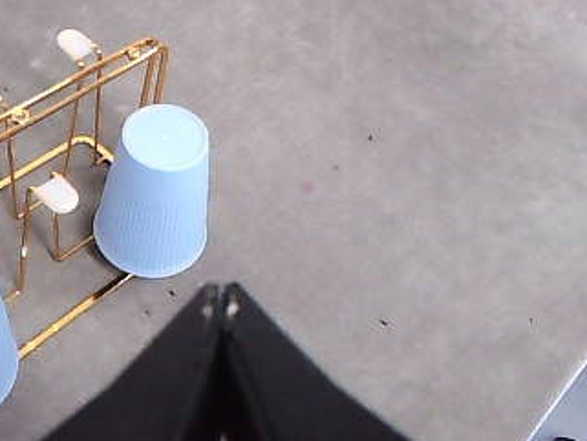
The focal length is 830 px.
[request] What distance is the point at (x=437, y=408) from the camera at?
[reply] 63.9 centimeters, roughly.
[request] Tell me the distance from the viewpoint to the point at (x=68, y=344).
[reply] It's roughly 59.7 centimeters from the lens.
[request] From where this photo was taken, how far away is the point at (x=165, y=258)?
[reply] 57.9 centimeters or so.
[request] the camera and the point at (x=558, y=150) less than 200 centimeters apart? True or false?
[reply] True.
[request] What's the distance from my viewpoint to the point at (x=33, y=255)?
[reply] 62.8 centimeters, roughly.
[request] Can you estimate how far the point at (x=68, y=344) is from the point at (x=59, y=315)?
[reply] About 2.4 centimeters apart.
